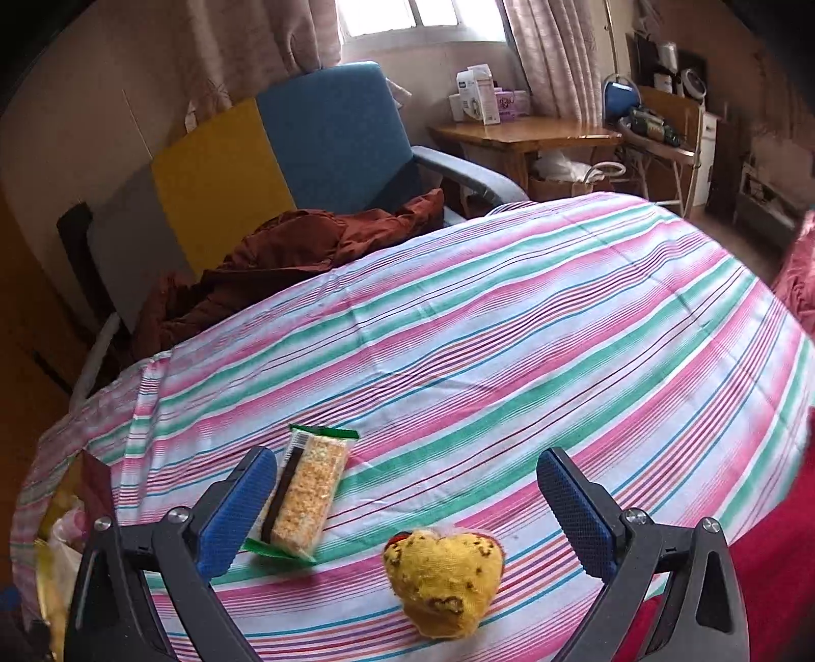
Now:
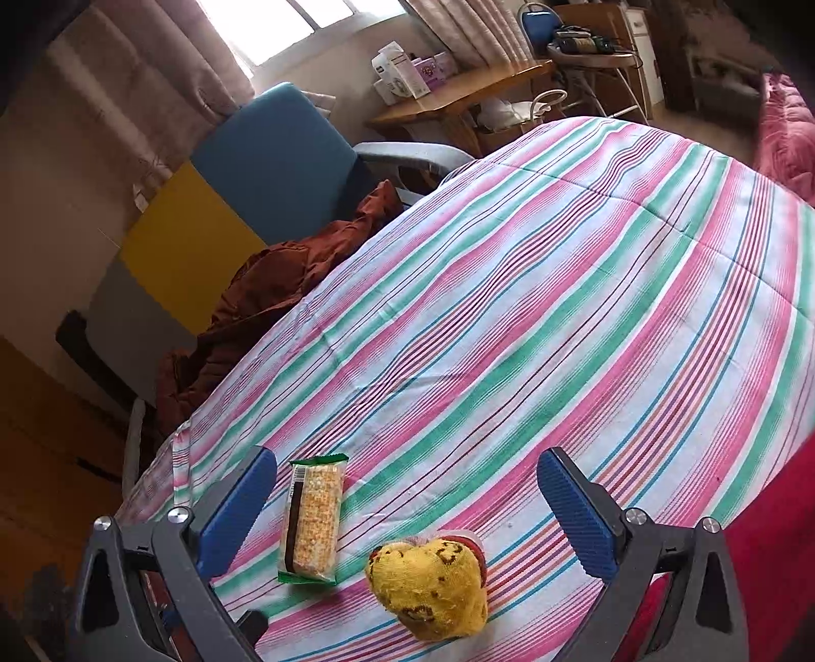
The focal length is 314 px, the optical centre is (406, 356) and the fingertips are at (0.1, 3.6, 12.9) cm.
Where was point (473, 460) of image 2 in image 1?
[490, 469]
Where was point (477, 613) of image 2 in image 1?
[481, 614]
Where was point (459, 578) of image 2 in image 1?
[491, 572]
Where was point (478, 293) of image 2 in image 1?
[519, 320]
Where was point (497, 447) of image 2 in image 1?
[516, 462]
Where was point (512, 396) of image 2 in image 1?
[536, 420]
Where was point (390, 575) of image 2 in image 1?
[426, 561]
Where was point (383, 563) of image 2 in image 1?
[417, 548]
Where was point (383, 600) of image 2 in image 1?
[406, 587]
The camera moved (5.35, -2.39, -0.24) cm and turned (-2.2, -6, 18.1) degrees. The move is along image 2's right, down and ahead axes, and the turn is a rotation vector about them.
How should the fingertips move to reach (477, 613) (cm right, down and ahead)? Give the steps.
Match in image 1: (481, 614)
Lens distortion: too large to triangulate
Depth ≈ 11.4 cm
Right of the camera ≈ 3.5 cm
Down from the camera ≈ 12.8 cm
Offset = (right, down, depth) - fingertips = (3.5, 12.8, 11.4) - (0.1, 3.6, 12.9) = (3.4, 9.2, -1.5) cm
Between the fingers? no
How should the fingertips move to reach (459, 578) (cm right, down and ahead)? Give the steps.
Match in image 1: (491, 572)
Lens distortion: too large to triangulate
Depth ≈ 11.1 cm
Right of the camera ≈ 2.3 cm
Down from the camera ≈ 9.7 cm
Offset = (right, down, depth) - fingertips = (2.3, 9.7, 11.1) - (0.1, 3.6, 12.9) = (2.2, 6.1, -1.8) cm
Between the fingers? no
